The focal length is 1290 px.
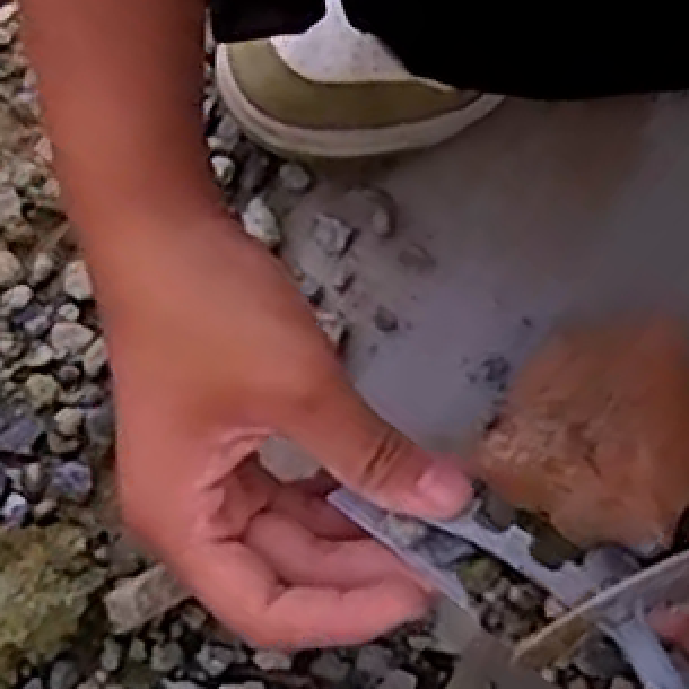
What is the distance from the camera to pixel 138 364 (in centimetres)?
33.3

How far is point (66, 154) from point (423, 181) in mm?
220

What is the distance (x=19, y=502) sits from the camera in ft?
1.523

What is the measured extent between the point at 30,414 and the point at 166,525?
17.2 centimetres

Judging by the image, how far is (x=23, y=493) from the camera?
0.470 metres

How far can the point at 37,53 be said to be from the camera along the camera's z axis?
0.335m

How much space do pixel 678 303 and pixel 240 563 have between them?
24.3 centimetres

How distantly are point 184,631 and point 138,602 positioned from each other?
0.098ft

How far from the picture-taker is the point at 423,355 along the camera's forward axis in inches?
19.79

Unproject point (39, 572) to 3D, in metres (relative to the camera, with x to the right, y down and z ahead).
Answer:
(-0.103, 0.077, 0.425)

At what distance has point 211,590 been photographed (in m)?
0.332

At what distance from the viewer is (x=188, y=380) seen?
33.0 centimetres

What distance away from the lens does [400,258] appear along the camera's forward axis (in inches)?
20.30

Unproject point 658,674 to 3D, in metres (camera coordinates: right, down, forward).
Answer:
(0.069, 0.073, 0.292)

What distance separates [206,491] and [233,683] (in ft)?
0.364

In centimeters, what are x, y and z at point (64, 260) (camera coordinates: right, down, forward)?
(-11.4, -3.4, 51.3)

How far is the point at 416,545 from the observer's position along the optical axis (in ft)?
1.151

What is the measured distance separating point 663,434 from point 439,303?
115mm
